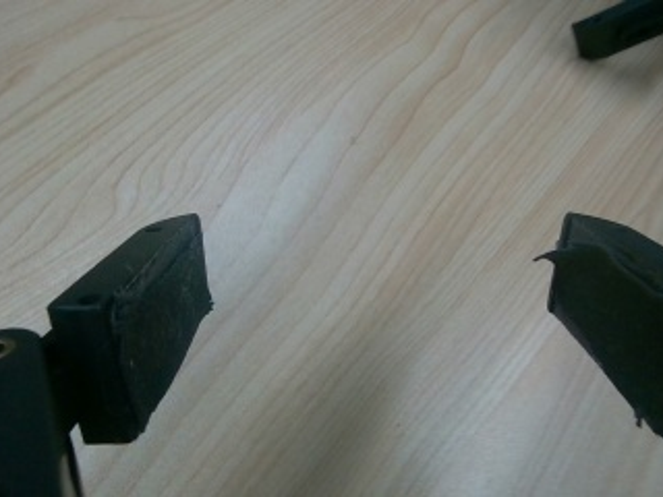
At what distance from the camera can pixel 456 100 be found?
0.676 feet

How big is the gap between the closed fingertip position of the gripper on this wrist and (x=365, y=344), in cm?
5.0

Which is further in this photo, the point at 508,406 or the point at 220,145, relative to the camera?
the point at 220,145

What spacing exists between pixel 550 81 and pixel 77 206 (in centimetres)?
21.8

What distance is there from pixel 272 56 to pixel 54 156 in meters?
0.099

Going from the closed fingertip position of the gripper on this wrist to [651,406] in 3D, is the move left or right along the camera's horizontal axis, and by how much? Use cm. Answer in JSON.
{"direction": "right", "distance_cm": 3.8}

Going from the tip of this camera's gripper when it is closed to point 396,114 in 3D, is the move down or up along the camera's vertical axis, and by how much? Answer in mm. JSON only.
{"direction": "up", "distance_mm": 61}

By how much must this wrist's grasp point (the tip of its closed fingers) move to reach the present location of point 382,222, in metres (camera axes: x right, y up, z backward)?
(0.005, 0.012, -0.061)

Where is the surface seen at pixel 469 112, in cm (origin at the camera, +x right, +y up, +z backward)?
(6.3, 6.2, -20.3)

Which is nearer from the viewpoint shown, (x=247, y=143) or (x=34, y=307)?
(x=34, y=307)

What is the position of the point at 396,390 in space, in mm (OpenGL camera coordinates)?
(21, -46, -145)

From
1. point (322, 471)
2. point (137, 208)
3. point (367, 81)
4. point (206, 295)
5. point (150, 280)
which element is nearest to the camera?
point (150, 280)

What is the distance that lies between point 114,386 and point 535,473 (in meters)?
0.128

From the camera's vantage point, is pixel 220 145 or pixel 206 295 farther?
pixel 220 145

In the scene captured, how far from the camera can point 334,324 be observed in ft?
0.502

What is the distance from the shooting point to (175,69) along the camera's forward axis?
197 mm

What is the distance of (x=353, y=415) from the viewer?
0.141m

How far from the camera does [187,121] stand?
0.185 meters

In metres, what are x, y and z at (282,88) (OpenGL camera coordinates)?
(-0.021, 0.071, -0.199)

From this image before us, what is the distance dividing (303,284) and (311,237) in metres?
0.019

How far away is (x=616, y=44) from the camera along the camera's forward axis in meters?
0.217

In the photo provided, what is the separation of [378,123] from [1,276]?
14.9cm

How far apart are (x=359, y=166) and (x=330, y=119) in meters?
0.027

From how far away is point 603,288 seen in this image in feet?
0.268

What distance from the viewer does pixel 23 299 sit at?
0.482 feet

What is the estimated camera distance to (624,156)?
0.202 metres

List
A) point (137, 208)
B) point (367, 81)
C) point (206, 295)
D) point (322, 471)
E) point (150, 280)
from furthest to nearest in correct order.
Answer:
1. point (367, 81)
2. point (137, 208)
3. point (322, 471)
4. point (206, 295)
5. point (150, 280)
